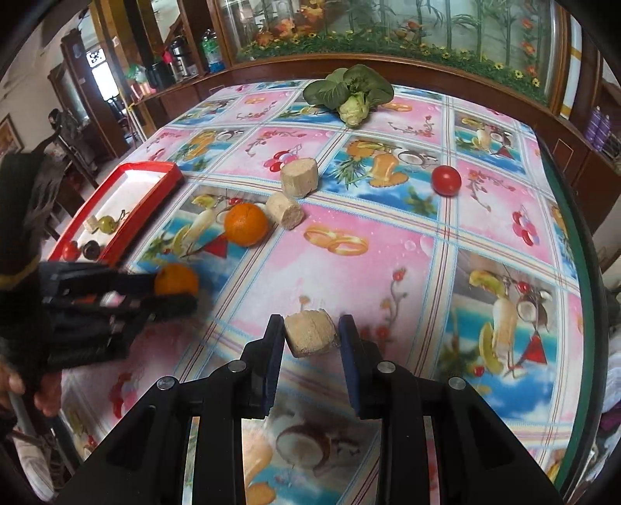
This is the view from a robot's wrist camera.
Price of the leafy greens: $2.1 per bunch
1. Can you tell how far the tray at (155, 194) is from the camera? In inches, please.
9.0
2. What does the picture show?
A black gripper reaches toward a beige chunk on a table with a colorful patterned cover, with oranges, a tomato, leafy greens and a red-rimmed tray nearby.
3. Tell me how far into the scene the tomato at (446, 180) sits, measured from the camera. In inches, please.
7.4
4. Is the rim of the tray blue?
No, it's red.
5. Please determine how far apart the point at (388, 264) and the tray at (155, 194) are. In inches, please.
10.1
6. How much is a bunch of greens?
A bunch costs $2.1.
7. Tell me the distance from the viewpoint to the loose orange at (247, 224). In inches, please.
6.9
